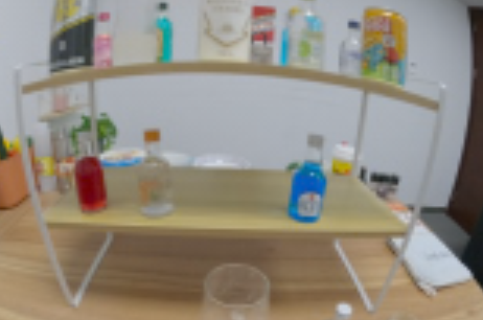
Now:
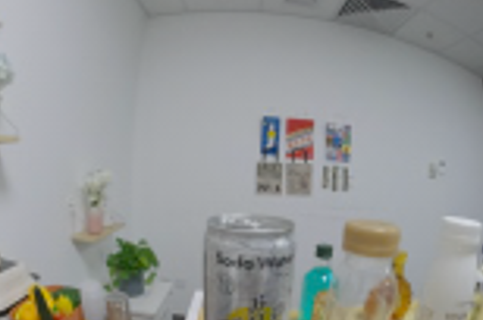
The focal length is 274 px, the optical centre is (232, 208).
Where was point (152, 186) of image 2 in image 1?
hidden
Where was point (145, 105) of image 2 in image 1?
[113, 3]
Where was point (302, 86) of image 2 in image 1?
out of view
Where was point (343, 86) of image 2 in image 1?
out of view
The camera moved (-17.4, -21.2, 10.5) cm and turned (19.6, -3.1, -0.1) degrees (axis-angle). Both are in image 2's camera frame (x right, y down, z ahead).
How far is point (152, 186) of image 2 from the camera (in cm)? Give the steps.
Match in image 1: hidden, so can't triangulate
Depth by eye ≈ 198.0 cm
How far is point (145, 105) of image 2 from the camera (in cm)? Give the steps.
Match in image 1: (113, 3)
Lens distortion: too large to triangulate
Depth by eye ≈ 189.9 cm
